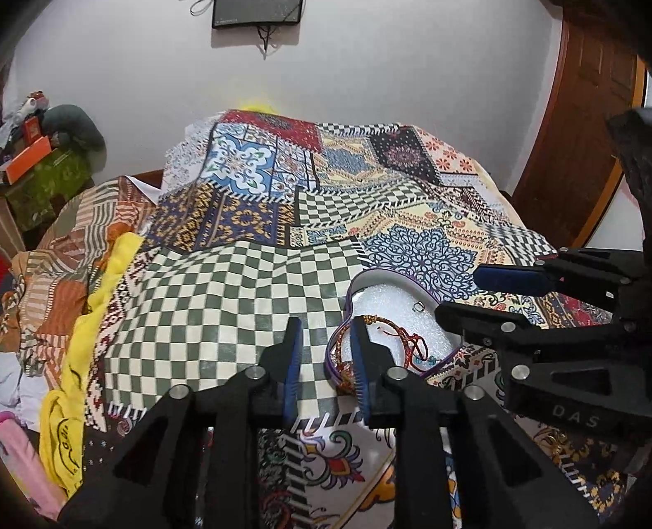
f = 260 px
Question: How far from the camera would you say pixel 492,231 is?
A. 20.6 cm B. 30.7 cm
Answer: B

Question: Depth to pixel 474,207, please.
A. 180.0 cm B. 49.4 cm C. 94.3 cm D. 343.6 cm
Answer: B

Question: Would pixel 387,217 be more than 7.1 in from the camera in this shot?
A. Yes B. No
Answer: A

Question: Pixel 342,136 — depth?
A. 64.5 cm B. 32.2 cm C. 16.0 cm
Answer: A

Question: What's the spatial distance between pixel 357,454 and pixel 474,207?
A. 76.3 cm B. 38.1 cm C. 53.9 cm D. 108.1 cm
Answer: C

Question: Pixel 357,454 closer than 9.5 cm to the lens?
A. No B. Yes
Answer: A

